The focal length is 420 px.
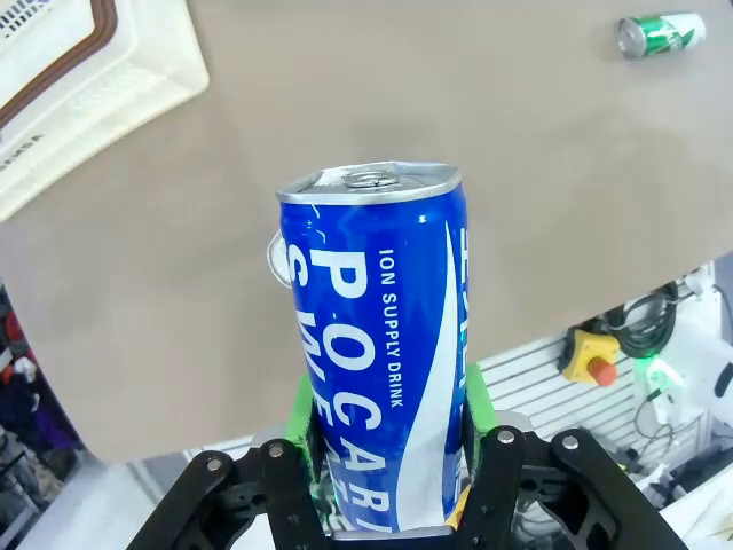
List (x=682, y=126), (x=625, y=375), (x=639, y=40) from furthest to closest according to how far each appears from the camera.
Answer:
(x=625, y=375) > (x=682, y=126) > (x=639, y=40)

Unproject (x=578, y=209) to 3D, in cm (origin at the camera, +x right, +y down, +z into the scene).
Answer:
(24.6, -8.5, 43.8)

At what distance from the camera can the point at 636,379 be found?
2.026ft

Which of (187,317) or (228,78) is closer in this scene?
(228,78)

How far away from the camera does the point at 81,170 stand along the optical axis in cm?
38.9

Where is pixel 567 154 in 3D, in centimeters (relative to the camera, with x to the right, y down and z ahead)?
(22.7, -14.6, 42.1)

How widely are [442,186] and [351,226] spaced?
2.3cm

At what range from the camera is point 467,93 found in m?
0.399

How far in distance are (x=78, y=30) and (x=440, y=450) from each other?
556 millimetres

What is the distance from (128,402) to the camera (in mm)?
463

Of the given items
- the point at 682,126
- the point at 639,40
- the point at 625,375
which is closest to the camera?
the point at 639,40

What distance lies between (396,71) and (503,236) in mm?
211

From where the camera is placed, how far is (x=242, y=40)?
14.59 inches

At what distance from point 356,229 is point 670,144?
548mm

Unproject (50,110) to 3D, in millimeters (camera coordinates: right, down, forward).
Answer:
(-320, -172, 304)

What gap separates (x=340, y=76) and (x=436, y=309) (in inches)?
14.31

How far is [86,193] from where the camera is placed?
0.396 metres

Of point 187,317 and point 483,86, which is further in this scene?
point 187,317

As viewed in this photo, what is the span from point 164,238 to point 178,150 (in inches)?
3.83

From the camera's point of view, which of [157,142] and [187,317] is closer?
[157,142]

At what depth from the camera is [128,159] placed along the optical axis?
392 millimetres

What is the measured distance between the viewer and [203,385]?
0.462 m

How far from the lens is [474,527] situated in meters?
0.074
